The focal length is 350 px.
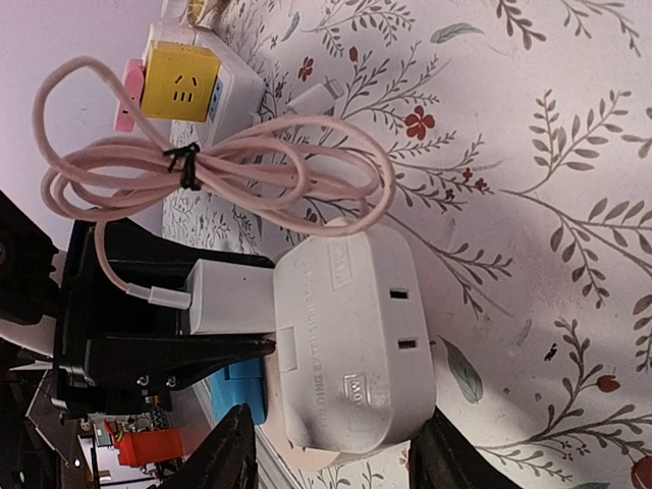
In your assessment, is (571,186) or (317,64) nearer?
(571,186)

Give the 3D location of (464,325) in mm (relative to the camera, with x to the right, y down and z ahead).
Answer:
(47, 28, 111)

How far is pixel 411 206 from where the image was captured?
0.432 feet

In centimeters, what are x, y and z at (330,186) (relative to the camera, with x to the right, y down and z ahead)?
(0.1, -1.6, 9.8)

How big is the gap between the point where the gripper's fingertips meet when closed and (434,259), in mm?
66

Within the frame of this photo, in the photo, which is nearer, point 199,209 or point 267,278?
point 267,278

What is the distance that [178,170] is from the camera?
0.09 metres

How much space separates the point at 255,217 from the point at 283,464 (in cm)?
19.1

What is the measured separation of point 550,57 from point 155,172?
12.2 centimetres

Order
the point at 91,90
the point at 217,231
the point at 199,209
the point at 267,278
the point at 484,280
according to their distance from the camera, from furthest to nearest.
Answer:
the point at 91,90 > the point at 199,209 > the point at 217,231 > the point at 267,278 > the point at 484,280

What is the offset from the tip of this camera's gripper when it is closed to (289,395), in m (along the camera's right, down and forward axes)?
(-0.013, -0.003, 0.010)

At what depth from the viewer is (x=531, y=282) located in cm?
9.1

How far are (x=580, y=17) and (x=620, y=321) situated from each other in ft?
0.29

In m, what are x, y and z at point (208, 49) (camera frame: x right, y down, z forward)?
(-0.110, -0.179, 0.275)

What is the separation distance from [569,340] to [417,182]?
0.258 feet

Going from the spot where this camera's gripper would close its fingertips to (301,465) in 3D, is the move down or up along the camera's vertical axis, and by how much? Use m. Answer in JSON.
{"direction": "down", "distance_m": 0.042}

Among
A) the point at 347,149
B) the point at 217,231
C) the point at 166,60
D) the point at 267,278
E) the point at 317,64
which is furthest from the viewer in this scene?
the point at 217,231

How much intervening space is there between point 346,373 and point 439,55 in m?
0.12

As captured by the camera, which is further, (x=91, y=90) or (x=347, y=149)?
(x=91, y=90)

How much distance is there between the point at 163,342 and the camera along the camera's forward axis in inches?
4.78

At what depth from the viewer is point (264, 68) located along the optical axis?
0.822 feet

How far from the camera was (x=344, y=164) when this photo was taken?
0.16m

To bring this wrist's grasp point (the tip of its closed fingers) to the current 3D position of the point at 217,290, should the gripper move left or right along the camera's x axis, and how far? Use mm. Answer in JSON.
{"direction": "left", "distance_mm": 41}

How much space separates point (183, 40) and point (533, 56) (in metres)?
0.41

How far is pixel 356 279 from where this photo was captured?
0.290 feet

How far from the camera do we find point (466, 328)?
0.11m

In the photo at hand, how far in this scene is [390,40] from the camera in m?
0.14
